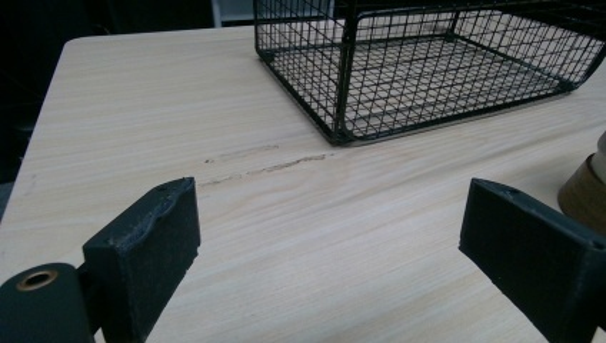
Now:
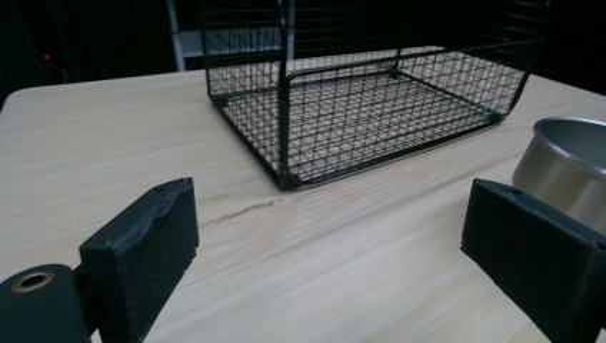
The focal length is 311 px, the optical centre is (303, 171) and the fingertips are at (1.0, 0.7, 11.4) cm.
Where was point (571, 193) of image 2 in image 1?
out of view
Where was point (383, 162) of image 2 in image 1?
[441, 124]
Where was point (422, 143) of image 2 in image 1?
[483, 108]
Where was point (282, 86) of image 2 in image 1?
[349, 28]
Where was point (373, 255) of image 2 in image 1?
[430, 214]
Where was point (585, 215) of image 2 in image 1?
out of view
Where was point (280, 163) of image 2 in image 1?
[336, 117]
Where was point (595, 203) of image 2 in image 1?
out of view
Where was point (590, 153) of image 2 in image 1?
out of view
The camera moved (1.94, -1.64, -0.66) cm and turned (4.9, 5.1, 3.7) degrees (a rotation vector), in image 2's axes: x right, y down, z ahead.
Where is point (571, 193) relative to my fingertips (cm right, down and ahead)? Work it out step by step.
In image 1: out of view, so can't triangulate
Estimated depth ~ 16.7 cm
Right of the camera ~ 14.6 cm
Down from the camera ~ 1.2 cm
From the fingertips = (right, down, depth) - fingertips = (14.6, 1.2, 16.7) - (1.0, 0.7, 11.4) = (13.6, 0.5, 5.3) cm
Would the fingertips close on that exact spot? no
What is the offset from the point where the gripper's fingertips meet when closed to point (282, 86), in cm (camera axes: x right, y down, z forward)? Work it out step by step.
In image 1: (349, 28)
Lens distortion: small
Corrected for the turn = (349, 28) rotated by (-4.9, -5.1, -3.7) degrees = (312, 58)
Parallax in x = 312 - 282 = 30 px
Pixels from centre = 312 - 303 = 9 px
Depth = (focal length * move right - pixels from centre * move ahead) / parallax = (311 * 1.94 - 9 * (-0.66)) / 30 = (603.34 - (-5.94)) / 30 = 609.28 / 30 = 20.3 cm
Right of the camera = (x - centre x) * depth / focal length = (282 - 303) * 20.3 / 311 = -1.4 cm
Down from the camera = (y - centre y) * depth / focal length = (86 - 171) * 20.3 / 311 = -5.5 cm
From the fingertips = (right, down, depth) - fingertips = (-1.4, -5.5, 20.3) - (1.0, 0.7, 11.4) = (-2.4, -6.2, 8.9) cm
Would the fingertips close on that exact spot? no
